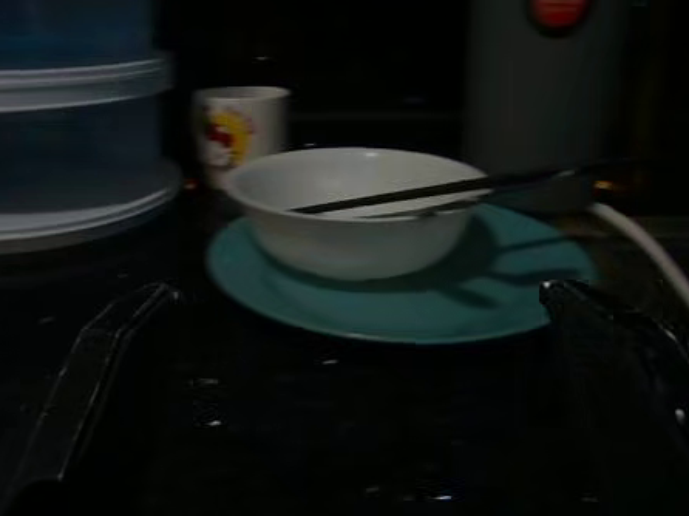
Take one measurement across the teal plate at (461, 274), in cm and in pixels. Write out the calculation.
True size ≈ 20.5 cm
Endpoints: (221, 287), (594, 268)
Size in pixels = sqrt((594 - 221)^2 + (287 - 268)^2) = 373 px
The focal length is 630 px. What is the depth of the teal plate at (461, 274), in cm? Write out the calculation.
Distance from the camera = focal length * true size / size in pixels = 630 * 20.5 / 373 = 34.6 cm
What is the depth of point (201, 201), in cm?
51.3
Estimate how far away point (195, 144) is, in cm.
54.4
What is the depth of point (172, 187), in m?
0.498
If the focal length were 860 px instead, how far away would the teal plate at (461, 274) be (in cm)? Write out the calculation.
Distance from the camera = focal length * true size / size in pixels = 860 * 20.5 / 373 = 47.3 cm
